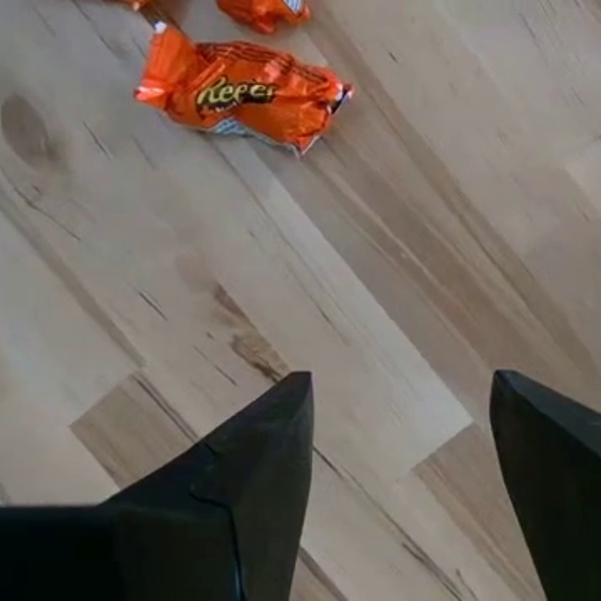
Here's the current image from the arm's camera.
**How wide is the orange-red candy at pixel (236, 89) where the fingers would close on it? Measure in cm. A rough figure will do. Answer in JSON.**
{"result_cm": 3}

**how long is the orange-red candy at pixel (236, 89) actually, not in the image
Measure in cm. A rough figure will do. Answer in JSON.**
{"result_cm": 7}

**Looking at this photo, what's the depth of the orange-red candy at pixel (236, 89)? Measure in cm. A rough figure will do. Answer in JSON.**
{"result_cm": 19}

